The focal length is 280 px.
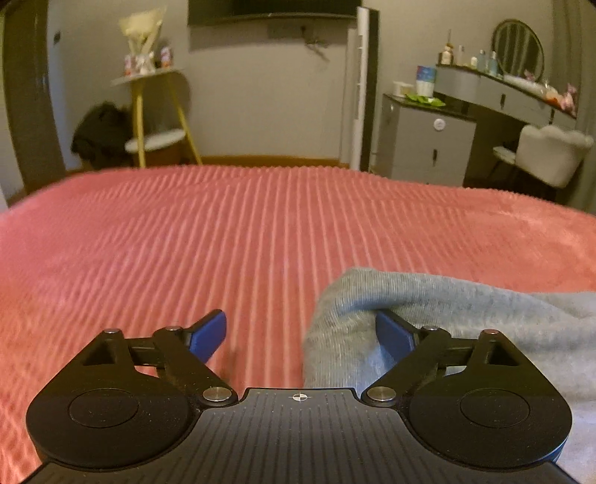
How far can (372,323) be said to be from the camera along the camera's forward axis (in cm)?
12.2

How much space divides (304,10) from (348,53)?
0.36 m

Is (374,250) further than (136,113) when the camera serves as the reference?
No

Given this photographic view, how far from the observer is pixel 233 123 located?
157.0cm

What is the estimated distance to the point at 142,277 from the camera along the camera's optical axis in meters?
0.21

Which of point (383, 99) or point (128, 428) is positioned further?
point (383, 99)

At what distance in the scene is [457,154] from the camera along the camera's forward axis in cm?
114.9

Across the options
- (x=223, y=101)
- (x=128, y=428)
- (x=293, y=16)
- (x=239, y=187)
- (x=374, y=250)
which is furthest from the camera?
(x=223, y=101)

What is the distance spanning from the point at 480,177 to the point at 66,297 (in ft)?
5.38

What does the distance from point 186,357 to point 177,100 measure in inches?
68.83

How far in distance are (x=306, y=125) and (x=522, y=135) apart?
1.22 m

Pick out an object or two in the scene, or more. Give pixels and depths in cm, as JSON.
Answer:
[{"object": "pants", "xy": [447, 305], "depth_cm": 12.0}]

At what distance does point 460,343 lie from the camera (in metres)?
0.08

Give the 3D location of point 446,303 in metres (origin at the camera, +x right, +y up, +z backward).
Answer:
(0.069, -0.028, -0.119)

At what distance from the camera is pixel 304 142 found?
1.64 metres

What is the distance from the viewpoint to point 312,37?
1.26 m

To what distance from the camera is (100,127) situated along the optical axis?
46.71 inches

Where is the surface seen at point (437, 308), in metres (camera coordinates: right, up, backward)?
(0.064, -0.030, -0.120)
